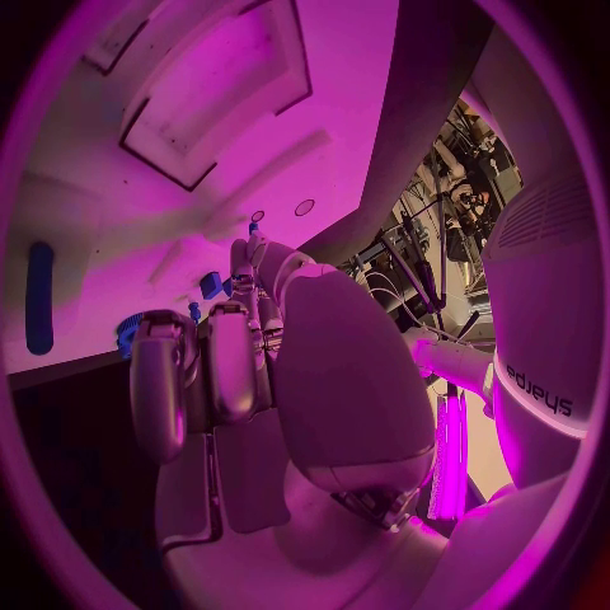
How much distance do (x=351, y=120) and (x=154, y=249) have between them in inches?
6.44

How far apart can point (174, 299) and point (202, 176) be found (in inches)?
6.33

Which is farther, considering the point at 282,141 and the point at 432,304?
the point at 432,304

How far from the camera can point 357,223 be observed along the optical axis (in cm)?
32.0

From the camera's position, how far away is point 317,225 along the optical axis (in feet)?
0.738

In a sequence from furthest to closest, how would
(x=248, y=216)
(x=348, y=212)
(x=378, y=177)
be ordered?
(x=348, y=212) > (x=378, y=177) > (x=248, y=216)

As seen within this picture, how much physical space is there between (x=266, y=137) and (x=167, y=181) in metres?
0.059

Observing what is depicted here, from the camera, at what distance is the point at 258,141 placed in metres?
0.079

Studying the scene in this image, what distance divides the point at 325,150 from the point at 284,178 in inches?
1.49

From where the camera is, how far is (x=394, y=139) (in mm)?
131

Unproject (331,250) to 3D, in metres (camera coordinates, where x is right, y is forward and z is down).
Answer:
(0.074, 0.403, -0.104)

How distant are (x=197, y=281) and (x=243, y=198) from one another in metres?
0.105

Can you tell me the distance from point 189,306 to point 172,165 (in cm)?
16.9

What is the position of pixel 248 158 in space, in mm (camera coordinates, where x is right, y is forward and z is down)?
(-32, 86, -71)

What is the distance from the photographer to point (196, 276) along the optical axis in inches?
6.33

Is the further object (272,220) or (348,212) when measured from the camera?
(348,212)

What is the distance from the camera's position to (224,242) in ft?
0.465

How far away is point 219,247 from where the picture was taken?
5.68 inches

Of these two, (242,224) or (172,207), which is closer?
(172,207)

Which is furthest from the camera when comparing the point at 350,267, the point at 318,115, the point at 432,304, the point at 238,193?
the point at 350,267

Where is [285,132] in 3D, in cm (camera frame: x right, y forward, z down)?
(-0.9, 8.3, -8.3)

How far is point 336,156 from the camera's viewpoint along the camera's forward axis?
0.122 meters

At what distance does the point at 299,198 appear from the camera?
147mm
